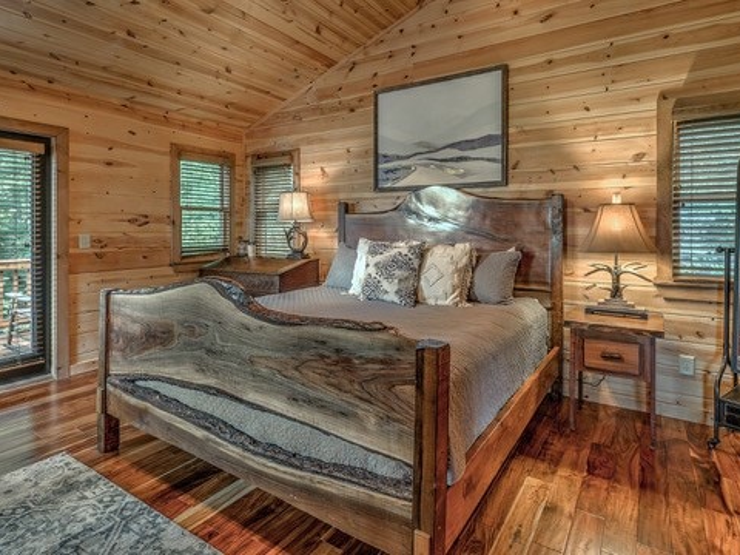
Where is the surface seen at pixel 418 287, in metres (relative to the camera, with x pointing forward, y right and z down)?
(2.97, 0.32, 0.07)

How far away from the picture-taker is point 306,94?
4.50 m

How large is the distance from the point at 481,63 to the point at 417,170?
0.94 m

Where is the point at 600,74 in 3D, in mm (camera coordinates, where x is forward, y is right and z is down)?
(3006, 1551, -1361)

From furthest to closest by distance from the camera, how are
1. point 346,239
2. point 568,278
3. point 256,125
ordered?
point 256,125 → point 346,239 → point 568,278

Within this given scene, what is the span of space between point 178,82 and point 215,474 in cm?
319

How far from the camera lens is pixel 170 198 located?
14.5 ft

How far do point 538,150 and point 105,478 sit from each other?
327 centimetres

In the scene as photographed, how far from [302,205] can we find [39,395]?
2458 mm

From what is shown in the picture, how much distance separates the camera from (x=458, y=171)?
11.8ft

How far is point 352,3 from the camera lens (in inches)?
141

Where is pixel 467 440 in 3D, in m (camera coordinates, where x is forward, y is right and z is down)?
(1.63, 0.35, 0.58)

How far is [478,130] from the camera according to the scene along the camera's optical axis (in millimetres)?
3488

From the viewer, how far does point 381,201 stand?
4.07 metres

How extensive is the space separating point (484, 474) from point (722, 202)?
2.25m

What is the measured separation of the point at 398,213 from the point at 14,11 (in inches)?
107

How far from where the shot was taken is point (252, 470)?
180 centimetres

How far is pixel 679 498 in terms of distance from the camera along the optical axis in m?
1.99

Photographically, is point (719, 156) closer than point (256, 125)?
Yes

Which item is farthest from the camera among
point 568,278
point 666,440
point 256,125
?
point 256,125

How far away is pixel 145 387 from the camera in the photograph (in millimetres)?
2296

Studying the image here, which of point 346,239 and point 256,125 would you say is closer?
point 346,239

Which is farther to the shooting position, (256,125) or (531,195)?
(256,125)
